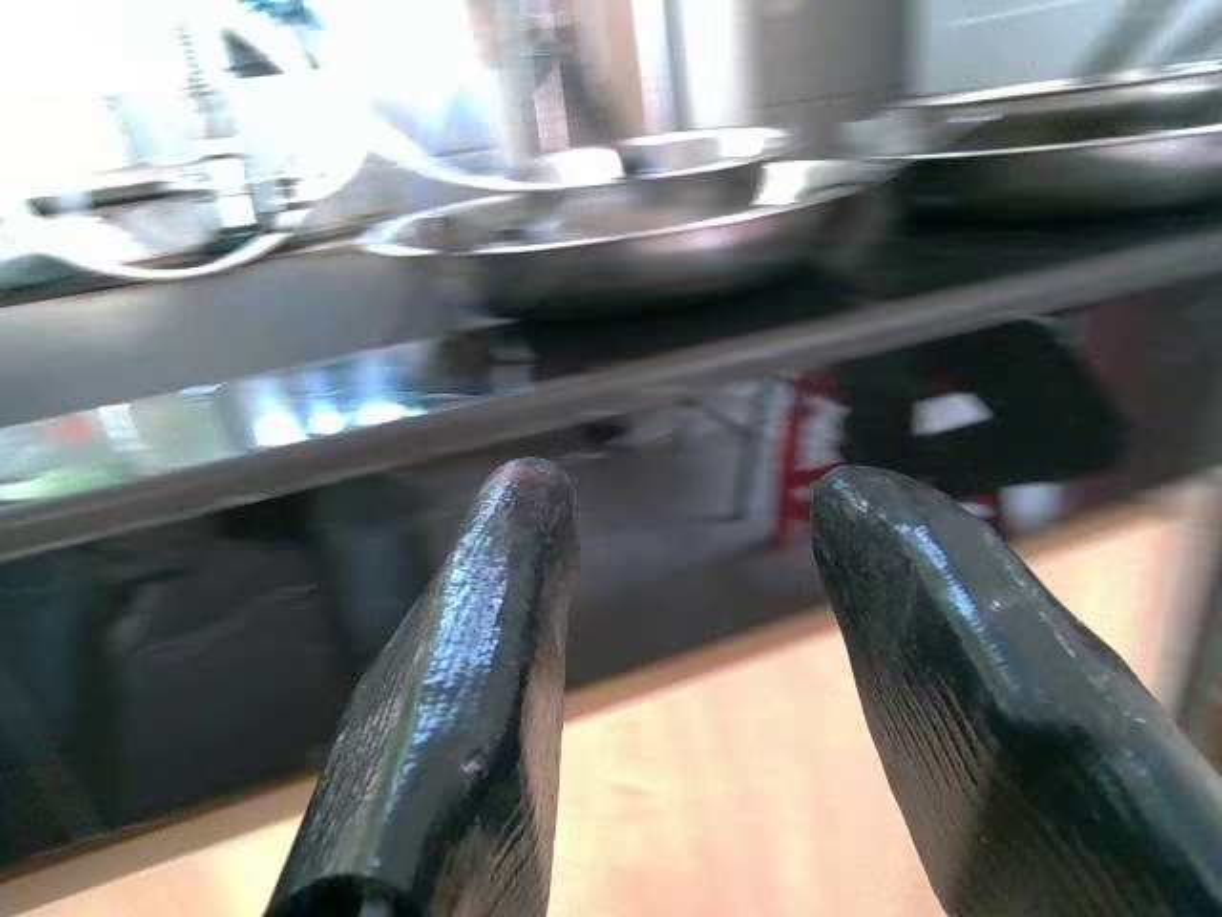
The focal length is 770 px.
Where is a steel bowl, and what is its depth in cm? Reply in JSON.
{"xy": [579, 258], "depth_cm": 23.8}
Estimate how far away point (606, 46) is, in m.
0.460
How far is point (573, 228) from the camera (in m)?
0.286
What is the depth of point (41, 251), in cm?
57.0
